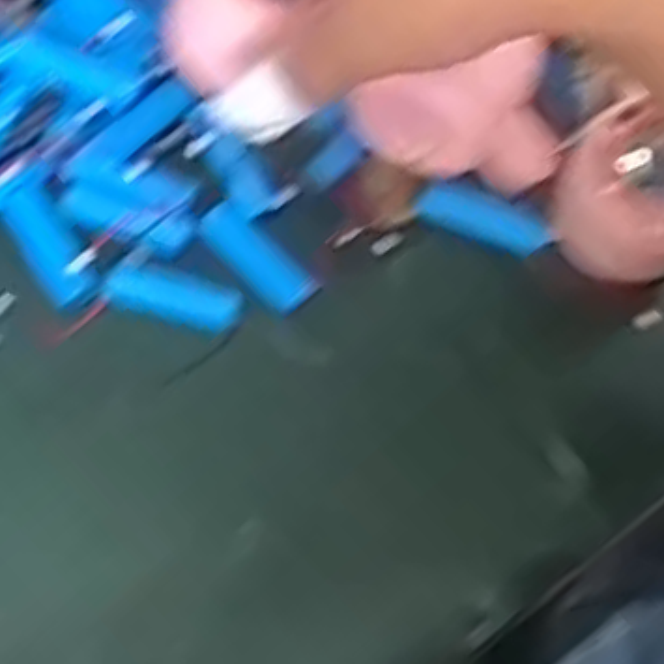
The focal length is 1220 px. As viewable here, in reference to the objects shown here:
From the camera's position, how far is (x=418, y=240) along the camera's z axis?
1.569ft

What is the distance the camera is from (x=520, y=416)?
462 mm

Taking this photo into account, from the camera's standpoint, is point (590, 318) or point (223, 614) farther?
point (590, 318)

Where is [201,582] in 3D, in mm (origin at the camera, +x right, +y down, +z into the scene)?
(-47, 90, 434)

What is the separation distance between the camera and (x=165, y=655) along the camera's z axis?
0.424 m

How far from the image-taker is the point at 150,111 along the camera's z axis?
0.466 metres

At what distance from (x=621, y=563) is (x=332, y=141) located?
0.994 ft

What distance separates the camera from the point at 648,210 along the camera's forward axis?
1.448ft

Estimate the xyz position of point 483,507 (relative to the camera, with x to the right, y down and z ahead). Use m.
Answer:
(0.055, 0.065, 0.451)

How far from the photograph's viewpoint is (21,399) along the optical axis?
17.81 inches

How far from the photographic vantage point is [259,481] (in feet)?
1.463

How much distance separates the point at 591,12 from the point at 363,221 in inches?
6.42

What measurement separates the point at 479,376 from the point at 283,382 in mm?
74

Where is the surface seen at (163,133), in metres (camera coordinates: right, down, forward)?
(-0.064, -0.076, 0.466)

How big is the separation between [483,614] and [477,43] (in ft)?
0.658

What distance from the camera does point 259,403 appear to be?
45.3cm

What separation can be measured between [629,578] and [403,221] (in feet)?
0.884

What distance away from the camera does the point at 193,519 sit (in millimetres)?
441

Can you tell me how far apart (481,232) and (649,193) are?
2.60 inches
